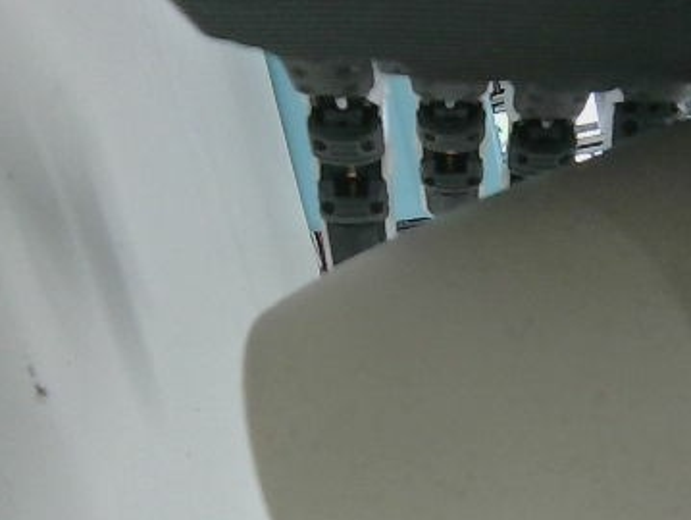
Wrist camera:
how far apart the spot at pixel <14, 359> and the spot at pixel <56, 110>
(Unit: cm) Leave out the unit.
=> 8.4
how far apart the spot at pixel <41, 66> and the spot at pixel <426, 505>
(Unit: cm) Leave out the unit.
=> 21.3
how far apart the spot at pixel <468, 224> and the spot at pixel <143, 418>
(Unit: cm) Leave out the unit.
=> 20.2
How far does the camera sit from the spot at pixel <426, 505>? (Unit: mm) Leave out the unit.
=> 112
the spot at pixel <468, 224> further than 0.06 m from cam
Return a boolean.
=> true
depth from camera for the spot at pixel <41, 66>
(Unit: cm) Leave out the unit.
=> 27.9
